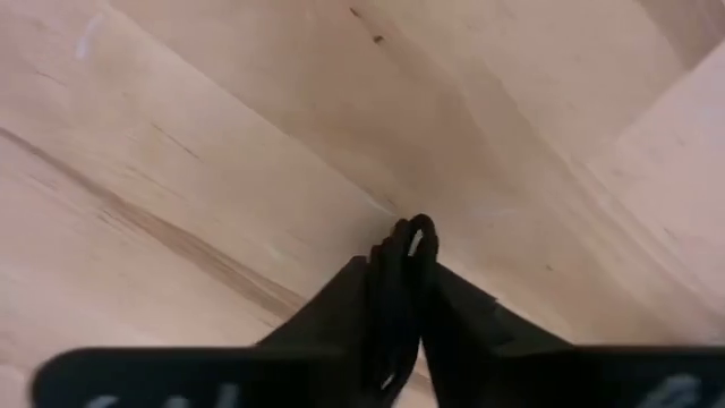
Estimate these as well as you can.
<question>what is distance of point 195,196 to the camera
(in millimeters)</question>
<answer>98 mm</answer>
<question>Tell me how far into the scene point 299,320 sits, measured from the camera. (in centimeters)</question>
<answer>6.7 cm</answer>
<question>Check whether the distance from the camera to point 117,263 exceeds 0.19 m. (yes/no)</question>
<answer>no</answer>
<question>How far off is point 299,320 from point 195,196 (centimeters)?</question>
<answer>5.0 cm</answer>
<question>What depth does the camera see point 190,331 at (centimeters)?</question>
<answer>11.5 cm</answer>
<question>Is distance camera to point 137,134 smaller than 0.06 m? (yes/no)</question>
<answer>no</answer>
